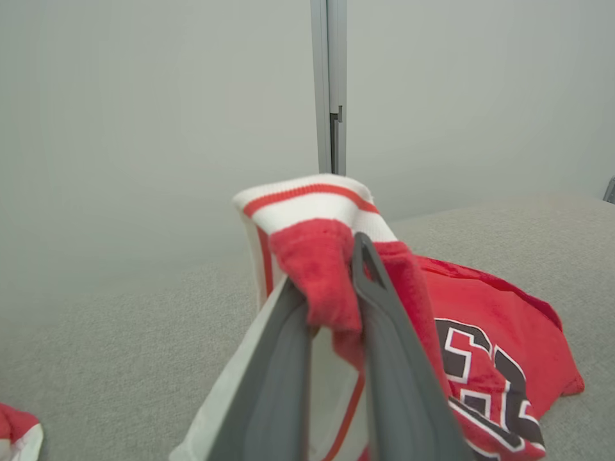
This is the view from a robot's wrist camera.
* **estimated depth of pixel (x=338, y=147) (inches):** 27.0
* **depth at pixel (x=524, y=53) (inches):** 26.6
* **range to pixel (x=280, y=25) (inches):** 21.7
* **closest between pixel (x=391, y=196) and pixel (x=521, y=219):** pixel (x=521, y=219)
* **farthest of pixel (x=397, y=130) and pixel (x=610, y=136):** pixel (x=610, y=136)
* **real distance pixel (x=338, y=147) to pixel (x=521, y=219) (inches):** 15.3
